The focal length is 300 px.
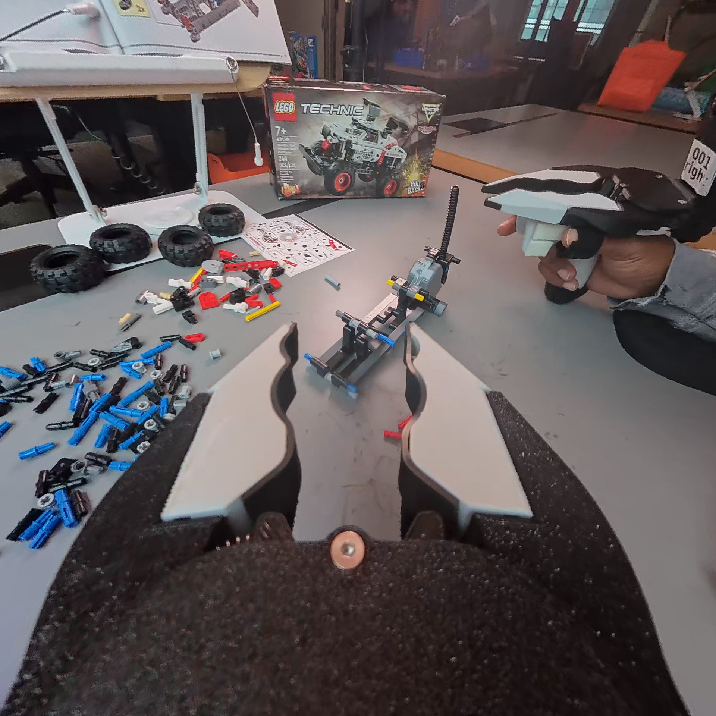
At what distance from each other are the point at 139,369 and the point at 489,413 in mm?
259

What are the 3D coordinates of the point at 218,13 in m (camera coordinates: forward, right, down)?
(0.310, -0.144, -0.356)

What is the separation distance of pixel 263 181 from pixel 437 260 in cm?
41.3

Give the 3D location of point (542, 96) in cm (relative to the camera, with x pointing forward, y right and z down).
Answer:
(334.7, 205.5, -291.5)

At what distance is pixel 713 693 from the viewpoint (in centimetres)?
14.3

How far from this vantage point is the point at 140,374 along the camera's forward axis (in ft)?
0.776

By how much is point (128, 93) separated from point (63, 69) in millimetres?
54

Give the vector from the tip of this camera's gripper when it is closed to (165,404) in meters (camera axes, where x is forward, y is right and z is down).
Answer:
(0.065, -0.140, 0.048)

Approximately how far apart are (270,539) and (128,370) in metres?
0.244

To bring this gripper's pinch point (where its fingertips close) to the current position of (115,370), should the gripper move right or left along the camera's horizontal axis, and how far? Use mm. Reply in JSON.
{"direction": "left", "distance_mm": 194}

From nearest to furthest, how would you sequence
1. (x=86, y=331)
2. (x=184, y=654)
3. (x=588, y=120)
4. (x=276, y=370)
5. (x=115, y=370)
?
1. (x=184, y=654)
2. (x=276, y=370)
3. (x=115, y=370)
4. (x=86, y=331)
5. (x=588, y=120)

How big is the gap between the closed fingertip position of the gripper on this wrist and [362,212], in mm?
401

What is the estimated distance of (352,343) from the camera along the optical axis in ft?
0.852

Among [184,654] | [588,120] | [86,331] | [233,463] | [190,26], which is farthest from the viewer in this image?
[588,120]

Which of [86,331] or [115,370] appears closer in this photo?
[115,370]

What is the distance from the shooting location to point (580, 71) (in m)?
3.239

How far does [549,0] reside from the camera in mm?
3156

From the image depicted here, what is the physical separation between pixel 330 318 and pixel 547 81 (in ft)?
15.586

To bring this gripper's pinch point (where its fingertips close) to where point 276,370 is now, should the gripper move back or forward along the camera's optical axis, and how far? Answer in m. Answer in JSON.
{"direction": "back", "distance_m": 0.051}

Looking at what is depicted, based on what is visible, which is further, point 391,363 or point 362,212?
point 362,212

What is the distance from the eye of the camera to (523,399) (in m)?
0.255

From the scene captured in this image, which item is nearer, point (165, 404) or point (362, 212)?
point (165, 404)

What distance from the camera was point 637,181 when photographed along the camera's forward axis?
262mm

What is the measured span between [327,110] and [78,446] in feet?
1.594

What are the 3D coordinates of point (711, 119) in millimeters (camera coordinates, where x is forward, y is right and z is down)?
(221, 261, -176)

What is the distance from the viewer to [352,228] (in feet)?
1.468

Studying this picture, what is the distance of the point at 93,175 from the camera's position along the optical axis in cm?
195.5
